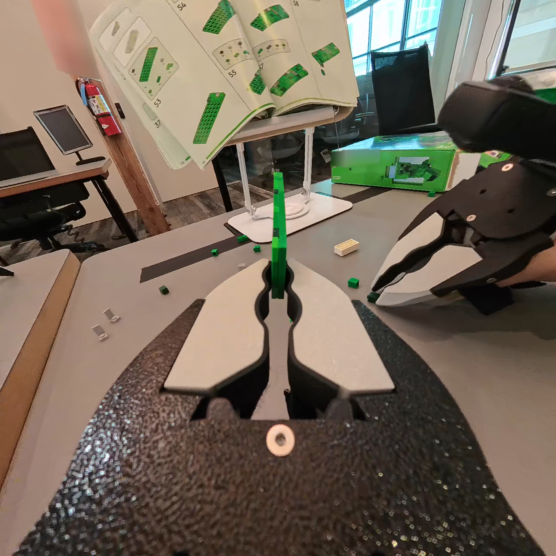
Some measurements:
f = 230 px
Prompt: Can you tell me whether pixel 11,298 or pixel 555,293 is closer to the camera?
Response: Pixel 555,293.

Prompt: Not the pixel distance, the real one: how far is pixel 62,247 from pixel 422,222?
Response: 100.9 in.

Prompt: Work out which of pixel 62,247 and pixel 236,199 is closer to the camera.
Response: Pixel 62,247.

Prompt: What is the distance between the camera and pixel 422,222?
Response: 8.7 in.

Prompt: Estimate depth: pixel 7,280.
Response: 14.1 in.

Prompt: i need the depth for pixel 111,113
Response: 68.4 in.

